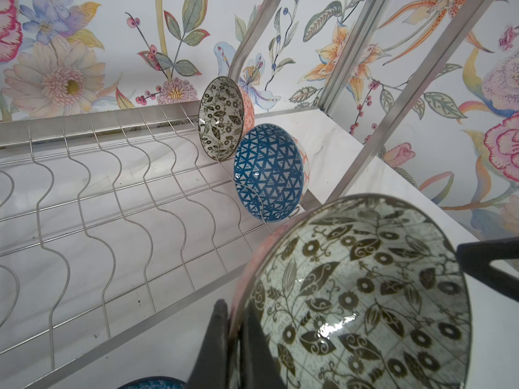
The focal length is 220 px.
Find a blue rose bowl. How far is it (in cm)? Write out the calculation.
Location: (269, 179)
Endpoints: (265, 124), (272, 221)
Span in the image = sqrt((272 - 265)**2 + (221 - 124)**2) = 97 px
Actual span ~ 11.7 cm
Distance = focal length * actual span / span in the image = 220 * 11.7 / 97 = 26.5 cm
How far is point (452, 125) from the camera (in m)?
0.469
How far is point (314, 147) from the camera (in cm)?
50.4
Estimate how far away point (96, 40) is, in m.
0.332
